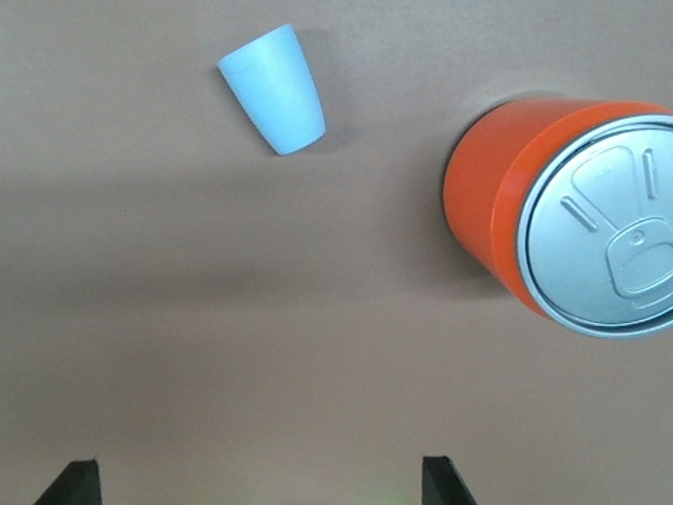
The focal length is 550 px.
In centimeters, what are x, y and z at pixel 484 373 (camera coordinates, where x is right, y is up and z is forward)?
(17.5, -14.3, 65.6)

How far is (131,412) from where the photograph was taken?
65.6 cm

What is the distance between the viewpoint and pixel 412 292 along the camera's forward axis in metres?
0.62

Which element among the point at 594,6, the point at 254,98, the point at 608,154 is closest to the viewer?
the point at 608,154

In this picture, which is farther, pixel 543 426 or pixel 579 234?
pixel 543 426

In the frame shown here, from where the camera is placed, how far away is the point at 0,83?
539 mm

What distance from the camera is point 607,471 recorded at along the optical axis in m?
0.70

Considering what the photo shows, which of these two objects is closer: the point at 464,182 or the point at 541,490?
the point at 464,182

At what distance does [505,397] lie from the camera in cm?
66.7

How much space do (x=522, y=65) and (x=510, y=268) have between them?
243mm

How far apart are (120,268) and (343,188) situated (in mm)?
266

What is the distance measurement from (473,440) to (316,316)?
0.26 m

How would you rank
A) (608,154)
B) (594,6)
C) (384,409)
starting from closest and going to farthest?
1. (608,154)
2. (594,6)
3. (384,409)

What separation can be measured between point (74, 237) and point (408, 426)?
1.489 ft

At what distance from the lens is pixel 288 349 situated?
63.8 centimetres

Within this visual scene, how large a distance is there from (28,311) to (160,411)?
0.645 ft

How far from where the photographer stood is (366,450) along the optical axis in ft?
2.24

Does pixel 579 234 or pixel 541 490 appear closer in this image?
pixel 579 234

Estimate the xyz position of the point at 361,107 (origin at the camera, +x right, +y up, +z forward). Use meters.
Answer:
(0.025, 0.147, 0.562)

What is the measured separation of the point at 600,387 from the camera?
0.67 metres

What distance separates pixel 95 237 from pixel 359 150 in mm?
305

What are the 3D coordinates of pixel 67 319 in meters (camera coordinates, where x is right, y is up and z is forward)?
(-0.317, -0.079, 0.617)

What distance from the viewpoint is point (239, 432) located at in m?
0.67
